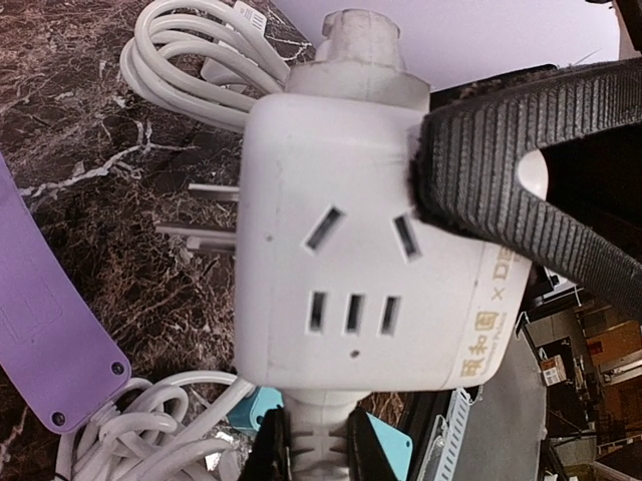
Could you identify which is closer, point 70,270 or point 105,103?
point 70,270

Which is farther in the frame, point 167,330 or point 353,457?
point 167,330

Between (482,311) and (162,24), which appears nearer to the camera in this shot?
(482,311)

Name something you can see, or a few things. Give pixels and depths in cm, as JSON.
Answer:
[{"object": "socket", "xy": [351, 271], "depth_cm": 5.6}, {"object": "white plug", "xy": [321, 416], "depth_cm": 7.7}]

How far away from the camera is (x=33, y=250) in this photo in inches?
4.83

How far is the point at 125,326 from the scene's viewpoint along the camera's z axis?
0.177 m

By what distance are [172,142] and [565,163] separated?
0.258m

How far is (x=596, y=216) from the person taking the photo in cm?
8.6

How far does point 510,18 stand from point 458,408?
58.6cm

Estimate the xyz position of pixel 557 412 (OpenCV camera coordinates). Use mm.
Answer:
(2309, 1609, 2397)

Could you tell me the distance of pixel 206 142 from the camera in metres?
0.275

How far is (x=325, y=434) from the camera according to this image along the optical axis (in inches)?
3.05

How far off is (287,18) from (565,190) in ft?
1.851

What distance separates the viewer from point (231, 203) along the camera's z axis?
0.270 metres

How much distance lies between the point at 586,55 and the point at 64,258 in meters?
0.698

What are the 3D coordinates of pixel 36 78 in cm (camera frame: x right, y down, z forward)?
(-20.7, -12.2, 18.0)

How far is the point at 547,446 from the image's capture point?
0.541 metres

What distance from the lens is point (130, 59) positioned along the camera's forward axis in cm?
11.7
